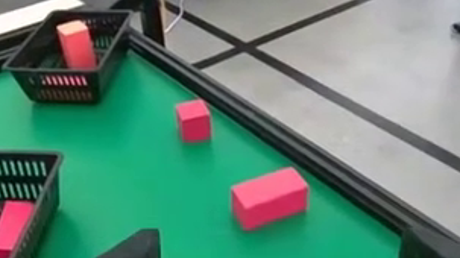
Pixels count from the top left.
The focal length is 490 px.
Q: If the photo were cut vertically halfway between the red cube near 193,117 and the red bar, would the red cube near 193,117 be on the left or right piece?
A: Left
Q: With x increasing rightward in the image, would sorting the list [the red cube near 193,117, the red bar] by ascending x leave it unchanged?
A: Yes
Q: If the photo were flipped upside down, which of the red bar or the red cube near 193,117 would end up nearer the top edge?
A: The red bar
